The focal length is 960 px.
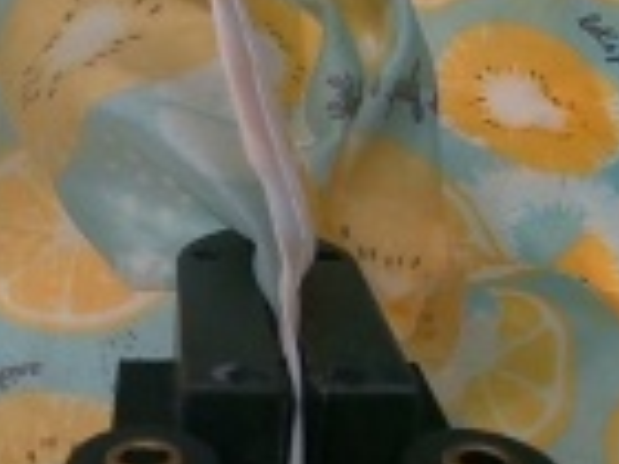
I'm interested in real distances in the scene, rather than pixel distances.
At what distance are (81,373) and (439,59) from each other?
115 mm

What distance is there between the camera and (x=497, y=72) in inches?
9.38

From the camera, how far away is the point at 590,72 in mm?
239

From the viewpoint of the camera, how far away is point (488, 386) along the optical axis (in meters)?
0.193

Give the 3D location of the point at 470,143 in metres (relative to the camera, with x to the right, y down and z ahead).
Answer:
(0.036, -0.020, 0.228)

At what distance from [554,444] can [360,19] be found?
0.313ft

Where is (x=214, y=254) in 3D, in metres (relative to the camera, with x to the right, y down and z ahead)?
(-0.011, 0.002, 0.109)

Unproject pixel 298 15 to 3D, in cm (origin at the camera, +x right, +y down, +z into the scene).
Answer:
(-0.2, -2.9, 13.1)

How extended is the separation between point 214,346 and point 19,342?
4.88 inches

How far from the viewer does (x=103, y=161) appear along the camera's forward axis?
0.141m

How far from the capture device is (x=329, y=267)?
102 mm

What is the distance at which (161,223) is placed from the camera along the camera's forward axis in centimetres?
13.9

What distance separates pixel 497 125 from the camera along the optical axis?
0.757 feet

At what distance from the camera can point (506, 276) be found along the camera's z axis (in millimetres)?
210

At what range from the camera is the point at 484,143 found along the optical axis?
228mm

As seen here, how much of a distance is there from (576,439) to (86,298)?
10.1 cm
